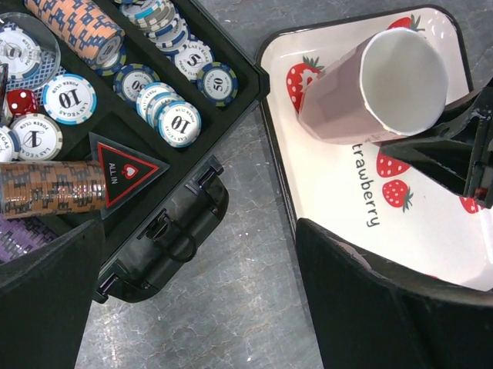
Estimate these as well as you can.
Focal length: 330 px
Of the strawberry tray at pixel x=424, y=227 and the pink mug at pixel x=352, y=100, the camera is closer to the pink mug.
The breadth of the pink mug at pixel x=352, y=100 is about 7.9 cm.
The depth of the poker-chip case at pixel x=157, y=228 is 28.0 cm.
